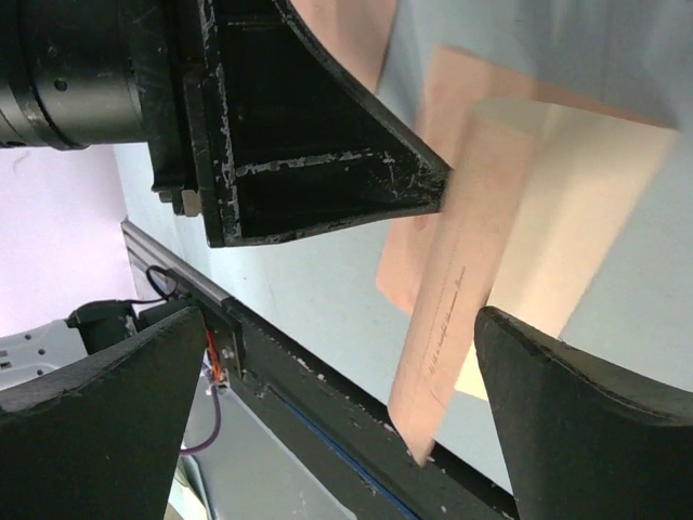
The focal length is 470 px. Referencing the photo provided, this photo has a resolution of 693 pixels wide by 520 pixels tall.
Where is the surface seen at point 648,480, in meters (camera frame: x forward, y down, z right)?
(0.067, 0.032, 0.043)

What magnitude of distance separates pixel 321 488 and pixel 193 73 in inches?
15.43

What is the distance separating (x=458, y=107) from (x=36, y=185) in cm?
68.4

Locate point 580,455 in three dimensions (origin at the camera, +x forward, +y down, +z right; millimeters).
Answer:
(85, 36, 43)

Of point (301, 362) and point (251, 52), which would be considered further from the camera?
point (301, 362)

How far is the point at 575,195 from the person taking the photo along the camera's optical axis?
17.4cm

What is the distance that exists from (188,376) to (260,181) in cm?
6.0

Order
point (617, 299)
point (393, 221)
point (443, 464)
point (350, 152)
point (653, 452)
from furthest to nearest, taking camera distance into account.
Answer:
point (443, 464) > point (393, 221) > point (617, 299) > point (350, 152) > point (653, 452)

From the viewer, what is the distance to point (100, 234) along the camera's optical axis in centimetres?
74.4

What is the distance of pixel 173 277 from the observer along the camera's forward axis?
55.7 cm

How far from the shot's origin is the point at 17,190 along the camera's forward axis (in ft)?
2.15

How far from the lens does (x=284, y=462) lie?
18.75 inches

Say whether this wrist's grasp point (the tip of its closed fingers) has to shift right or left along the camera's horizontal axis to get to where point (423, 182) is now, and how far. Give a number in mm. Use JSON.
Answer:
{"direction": "right", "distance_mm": 29}

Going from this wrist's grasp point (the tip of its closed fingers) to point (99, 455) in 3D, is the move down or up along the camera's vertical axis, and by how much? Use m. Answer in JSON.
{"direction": "down", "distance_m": 0.018}

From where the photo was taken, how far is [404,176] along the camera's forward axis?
0.15m

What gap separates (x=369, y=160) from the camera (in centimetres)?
15.0

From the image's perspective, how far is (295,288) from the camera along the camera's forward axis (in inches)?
14.34

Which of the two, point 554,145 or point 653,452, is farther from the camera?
point 554,145

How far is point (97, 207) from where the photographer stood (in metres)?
0.73

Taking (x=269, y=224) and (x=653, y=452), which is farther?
(x=269, y=224)

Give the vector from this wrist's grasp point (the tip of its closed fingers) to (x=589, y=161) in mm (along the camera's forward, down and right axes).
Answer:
(18, -53, 90)

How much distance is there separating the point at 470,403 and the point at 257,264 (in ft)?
0.74

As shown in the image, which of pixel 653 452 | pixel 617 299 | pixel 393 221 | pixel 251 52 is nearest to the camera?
pixel 653 452

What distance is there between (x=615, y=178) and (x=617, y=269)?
3.3 cm

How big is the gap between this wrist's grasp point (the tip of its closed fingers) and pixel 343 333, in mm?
181

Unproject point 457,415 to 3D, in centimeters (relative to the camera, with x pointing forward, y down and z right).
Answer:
(25.8, 8.6, 6.1)

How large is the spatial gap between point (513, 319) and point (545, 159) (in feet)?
0.26
